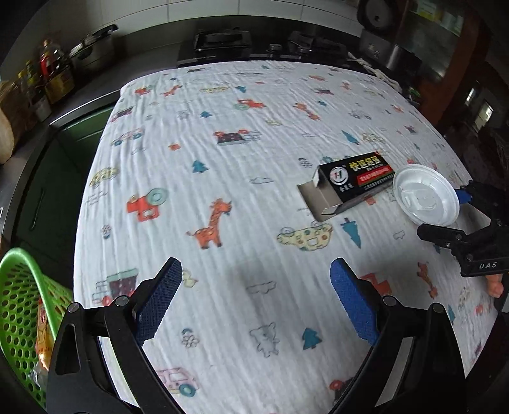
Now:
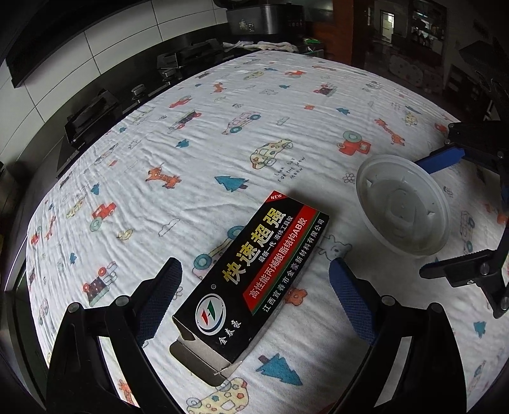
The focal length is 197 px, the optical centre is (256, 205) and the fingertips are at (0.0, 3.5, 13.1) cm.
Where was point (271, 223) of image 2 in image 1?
[374, 160]
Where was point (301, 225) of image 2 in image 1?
[386, 169]
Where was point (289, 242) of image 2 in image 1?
[380, 171]
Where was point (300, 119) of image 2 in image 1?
[392, 134]
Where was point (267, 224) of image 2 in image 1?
[372, 160]
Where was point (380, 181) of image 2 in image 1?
[421, 183]
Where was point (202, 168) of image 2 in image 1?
[334, 122]
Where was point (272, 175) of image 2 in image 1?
[372, 148]
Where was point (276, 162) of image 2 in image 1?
[375, 144]
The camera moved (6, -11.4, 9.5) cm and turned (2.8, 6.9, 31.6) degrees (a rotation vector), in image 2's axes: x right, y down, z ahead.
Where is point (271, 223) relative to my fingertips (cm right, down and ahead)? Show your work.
In image 1: (374, 160)
Lens distortion: too large to triangulate
Estimated depth ≈ 12.2 cm
Right of the camera = (x - centre x) * depth / focal length = (271 - 256) * 12.2 / 197 = 0.9 cm
Down from the camera = (y - centre y) * depth / focal length = (223 - 205) * 12.2 / 197 = 1.1 cm
Offset = (right, down, depth) - fingertips = (0.9, 1.1, 12.2) - (0.0, 3.5, 13.1) = (0.9, -2.4, -0.9) cm
Would closing now pinch that exact spot? no
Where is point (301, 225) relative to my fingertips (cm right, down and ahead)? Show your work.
In image 1: (386, 169)
Lens distortion: too large to triangulate
Estimated depth ≈ 11.8 cm
Right of the camera = (x - centre x) * depth / focal length = (301 - 256) * 11.8 / 197 = 2.7 cm
Down from the camera = (y - centre y) * depth / focal length = (225 - 205) * 11.8 / 197 = 1.2 cm
Offset = (right, down, depth) - fingertips = (2.7, 1.2, 11.8) - (0.0, 3.5, 13.1) = (2.7, -2.3, -1.3) cm
Would closing now pinch that exact spot? no
